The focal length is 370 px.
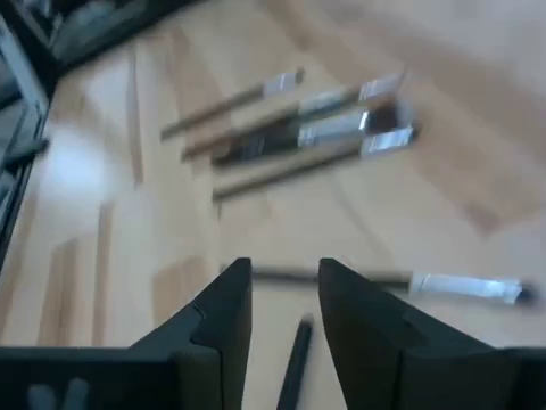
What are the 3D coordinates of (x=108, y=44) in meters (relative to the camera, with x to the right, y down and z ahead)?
(-0.279, -0.271, 0.604)

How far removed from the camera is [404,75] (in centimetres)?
28.5

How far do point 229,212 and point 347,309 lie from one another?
18.0 cm

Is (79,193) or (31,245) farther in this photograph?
(79,193)

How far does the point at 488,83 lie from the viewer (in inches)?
9.76

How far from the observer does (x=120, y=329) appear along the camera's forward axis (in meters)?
0.221

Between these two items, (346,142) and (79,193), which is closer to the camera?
(346,142)

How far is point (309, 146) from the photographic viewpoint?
0.271 metres

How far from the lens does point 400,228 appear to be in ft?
0.658

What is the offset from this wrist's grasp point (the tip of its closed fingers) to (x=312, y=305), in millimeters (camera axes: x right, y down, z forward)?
(16, 32, 79)

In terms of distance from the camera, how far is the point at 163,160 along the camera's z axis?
13.11 inches

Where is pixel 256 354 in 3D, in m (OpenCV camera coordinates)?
(-0.008, 0.074, 0.182)

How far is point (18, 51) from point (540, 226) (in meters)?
0.631

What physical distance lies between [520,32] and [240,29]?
31.5cm

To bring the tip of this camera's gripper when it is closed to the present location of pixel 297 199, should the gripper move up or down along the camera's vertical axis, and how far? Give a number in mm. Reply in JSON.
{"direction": "up", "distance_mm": 22}

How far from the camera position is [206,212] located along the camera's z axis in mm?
264

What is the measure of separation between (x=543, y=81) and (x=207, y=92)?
284 mm

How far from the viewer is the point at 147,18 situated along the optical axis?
0.591 metres

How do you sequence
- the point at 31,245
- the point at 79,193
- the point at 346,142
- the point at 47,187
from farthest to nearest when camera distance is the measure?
1. the point at 47,187
2. the point at 79,193
3. the point at 31,245
4. the point at 346,142

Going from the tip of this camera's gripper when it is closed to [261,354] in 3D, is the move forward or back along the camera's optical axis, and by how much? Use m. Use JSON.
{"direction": "forward", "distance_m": 0.071}

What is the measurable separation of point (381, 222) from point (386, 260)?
2.4cm

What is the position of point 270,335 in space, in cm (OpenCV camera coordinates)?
(-0.2, 6.6, 18.6)

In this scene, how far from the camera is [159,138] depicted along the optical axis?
1.182 feet

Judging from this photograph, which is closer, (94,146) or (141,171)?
(141,171)

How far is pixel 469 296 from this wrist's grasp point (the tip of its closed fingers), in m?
0.102

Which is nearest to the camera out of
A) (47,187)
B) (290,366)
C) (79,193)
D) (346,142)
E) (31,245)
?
(290,366)

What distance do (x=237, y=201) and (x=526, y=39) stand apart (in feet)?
0.749
